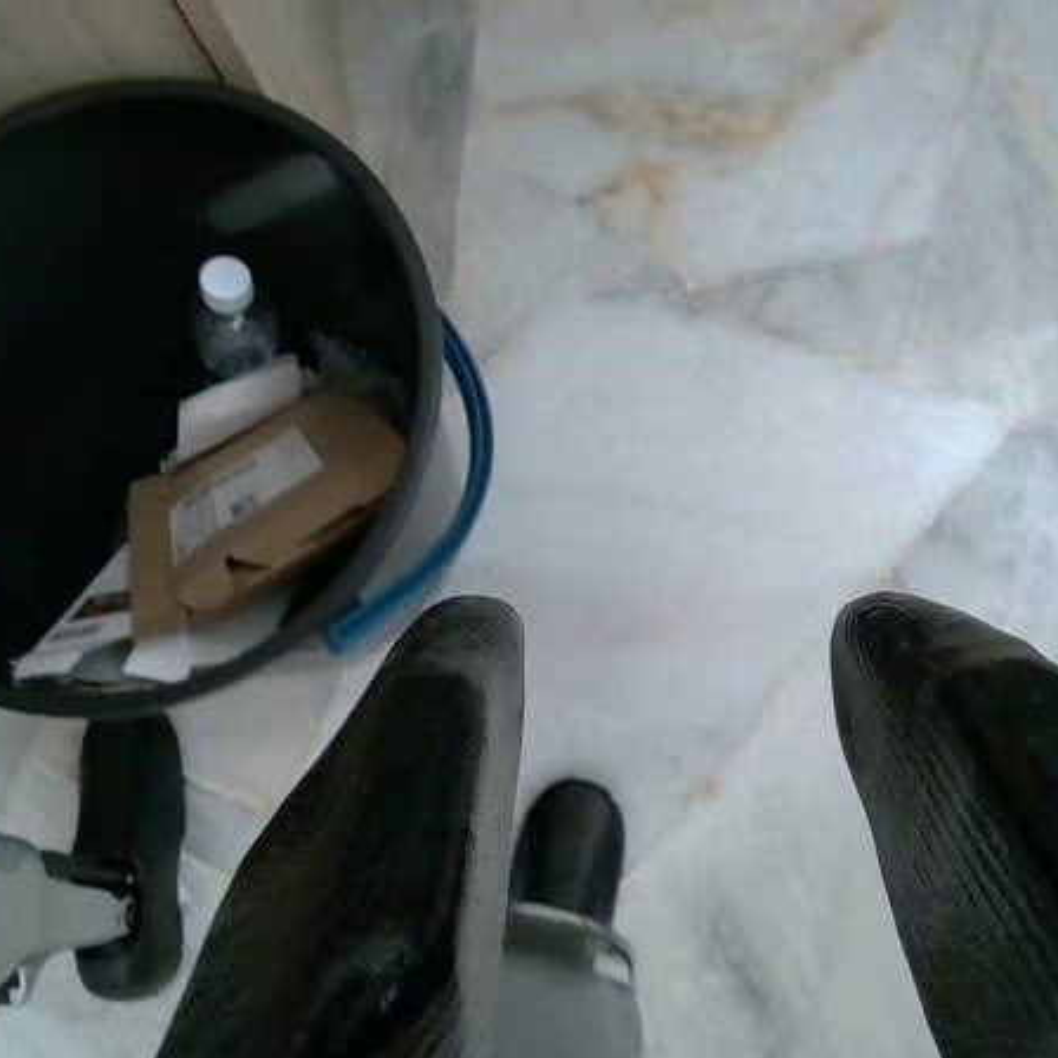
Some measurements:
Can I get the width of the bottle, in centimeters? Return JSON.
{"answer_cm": 4.1}
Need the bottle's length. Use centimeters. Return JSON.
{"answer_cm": 6.6}
